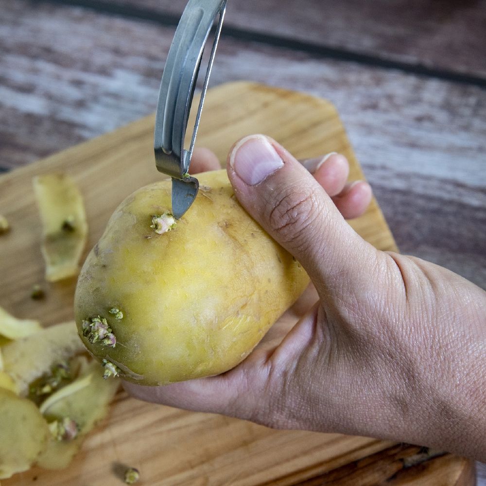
[INFO] the potato seen at (182, 286) span across (metres): 0.069
[INFO] grip width for the green sprout on potato seen at (98, 331) (metres): 0.009
[INFO] the green sprout on potato seen at (98, 331) longest dimension (metres): 0.013
